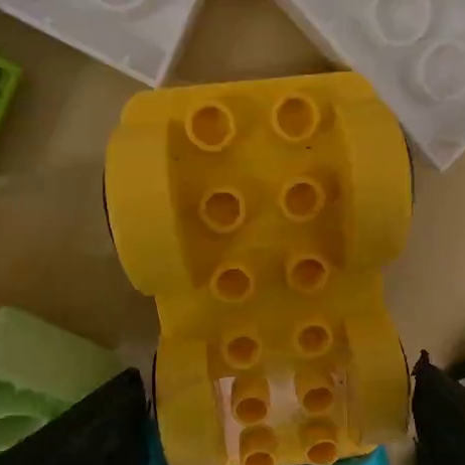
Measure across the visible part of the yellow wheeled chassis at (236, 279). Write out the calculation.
Actual size ≈ 5.1 cm
Edges: (138, 289), (382, 266)
Size in the image = √((382 − 138)² + (289 − 266)²) = 245 px
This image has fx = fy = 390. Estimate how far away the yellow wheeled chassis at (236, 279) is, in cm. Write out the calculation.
Distance = focal length × actual size ÷ size in the image = 390 × 5.1 ÷ 245 = 8.1 cm
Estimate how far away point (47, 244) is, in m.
0.100
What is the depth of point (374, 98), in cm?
8.0
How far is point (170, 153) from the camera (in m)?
0.072
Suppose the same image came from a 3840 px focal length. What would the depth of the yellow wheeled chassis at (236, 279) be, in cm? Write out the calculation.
Distance = focal length × actual size ÷ size in the image = 3840 × 5.1 ÷ 245 = 79.9 cm
